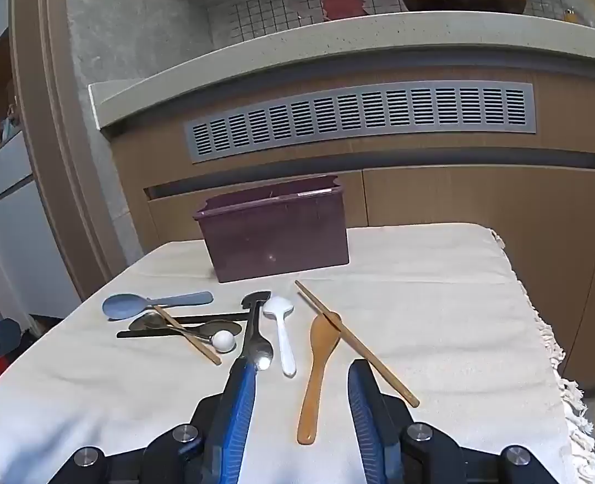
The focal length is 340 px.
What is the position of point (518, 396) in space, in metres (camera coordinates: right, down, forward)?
(0.164, 0.108, 0.191)

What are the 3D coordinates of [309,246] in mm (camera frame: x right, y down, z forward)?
(15, 5, 431)

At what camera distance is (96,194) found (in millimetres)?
590

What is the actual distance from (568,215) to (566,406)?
16.17 inches

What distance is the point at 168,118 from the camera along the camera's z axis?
0.579m

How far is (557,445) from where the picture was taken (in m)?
0.141

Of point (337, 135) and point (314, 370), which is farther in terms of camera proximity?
point (337, 135)

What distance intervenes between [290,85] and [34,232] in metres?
1.206

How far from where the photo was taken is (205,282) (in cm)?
46.3

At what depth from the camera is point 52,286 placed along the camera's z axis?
3.908 feet

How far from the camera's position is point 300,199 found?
39.5 centimetres

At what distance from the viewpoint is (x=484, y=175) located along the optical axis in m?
0.466

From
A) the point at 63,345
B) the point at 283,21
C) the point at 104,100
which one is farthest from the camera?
the point at 283,21

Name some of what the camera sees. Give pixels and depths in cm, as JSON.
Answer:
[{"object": "purple utensil holder", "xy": [275, 235], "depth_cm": 42.5}, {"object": "wooden spoon", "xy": [315, 374], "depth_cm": 26.0}, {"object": "white spoon", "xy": [281, 332], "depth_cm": 32.1}, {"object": "blue spoon", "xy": [136, 302], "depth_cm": 41.0}, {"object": "wooden chopstick", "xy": [357, 343], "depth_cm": 28.2}]

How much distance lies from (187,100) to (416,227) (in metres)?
0.454

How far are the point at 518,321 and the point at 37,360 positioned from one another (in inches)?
22.05

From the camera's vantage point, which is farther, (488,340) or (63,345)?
(63,345)

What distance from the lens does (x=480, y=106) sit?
42.7 cm
